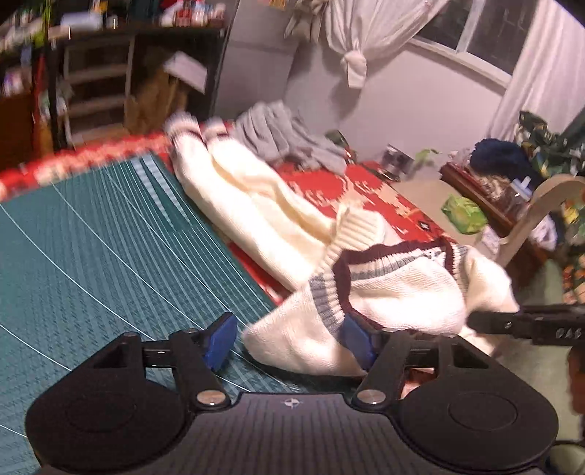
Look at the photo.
**Question:** The cream knit sweater at [255, 208] is less than 40 centimetres from camera, true?
**Answer:** Yes

**Question:** The green cutting mat at [91, 255] is less than 32 centimetres from camera, true?
**Answer:** Yes

**Question:** The point at [82, 163] is less than 15 centimetres from camera, true?
**Answer:** No

**Question:** The point at [107, 198] is less than 60 centimetres from camera, true?
**Answer:** Yes

**Question:** The point at [193, 454] is less than 2 centimetres from camera, true?
**Answer:** No

**Question:** The point at [313, 197] is less than 20 centimetres from camera, true?
**Answer:** No

**Question:** Distance of the point at [165, 170] from the lens? In cm, please. Leave out the unit.
**Answer:** 32.1

**Question:** Compute the depth of the point at [367, 64] in camera coordinates. In cm, please. Leave out the unit.
**Answer:** 118.6

